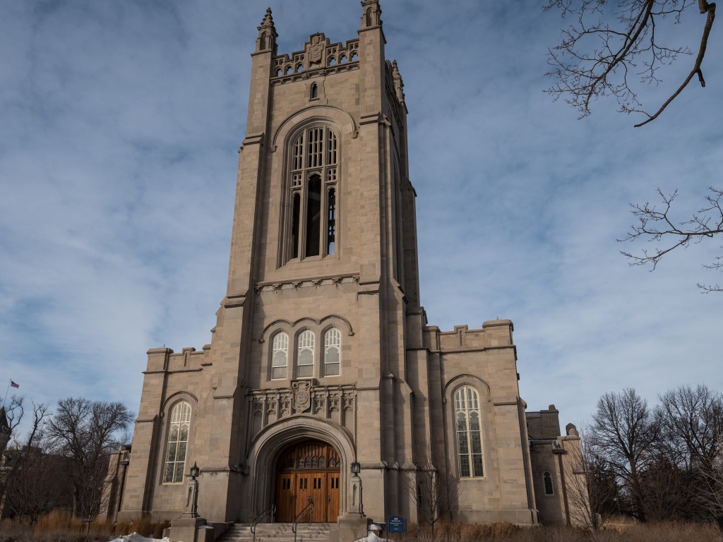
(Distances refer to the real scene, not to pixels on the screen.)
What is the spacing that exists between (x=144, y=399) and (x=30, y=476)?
38.9 ft

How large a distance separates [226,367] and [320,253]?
7.32m

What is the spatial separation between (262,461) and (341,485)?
362 cm

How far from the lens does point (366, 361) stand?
84.1 feet

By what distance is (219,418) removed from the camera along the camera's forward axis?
83.7 feet

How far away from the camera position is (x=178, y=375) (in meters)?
29.5

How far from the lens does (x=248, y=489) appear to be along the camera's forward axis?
25.0 meters

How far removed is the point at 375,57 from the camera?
33.8 m

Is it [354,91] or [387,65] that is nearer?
[354,91]

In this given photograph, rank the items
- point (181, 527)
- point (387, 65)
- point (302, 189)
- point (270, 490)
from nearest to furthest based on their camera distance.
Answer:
point (181, 527) → point (270, 490) → point (302, 189) → point (387, 65)

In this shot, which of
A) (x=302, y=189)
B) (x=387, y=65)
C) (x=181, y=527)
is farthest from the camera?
(x=387, y=65)

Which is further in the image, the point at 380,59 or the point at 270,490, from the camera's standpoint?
the point at 380,59

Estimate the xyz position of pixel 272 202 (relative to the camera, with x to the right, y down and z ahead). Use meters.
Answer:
(-4.68, -3.57, 31.54)

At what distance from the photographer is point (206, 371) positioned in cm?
2858

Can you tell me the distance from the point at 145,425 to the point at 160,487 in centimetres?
299

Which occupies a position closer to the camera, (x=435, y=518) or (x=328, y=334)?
(x=435, y=518)

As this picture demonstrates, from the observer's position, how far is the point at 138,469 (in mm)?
27349

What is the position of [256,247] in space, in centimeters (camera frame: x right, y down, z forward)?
(-528, -120, 3032)

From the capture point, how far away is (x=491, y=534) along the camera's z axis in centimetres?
2105

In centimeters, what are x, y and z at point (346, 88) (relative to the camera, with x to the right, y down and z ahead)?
(-86, -1020, 3377)

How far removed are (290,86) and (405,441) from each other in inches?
836

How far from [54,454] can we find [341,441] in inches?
1563

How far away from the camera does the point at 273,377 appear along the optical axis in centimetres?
2735
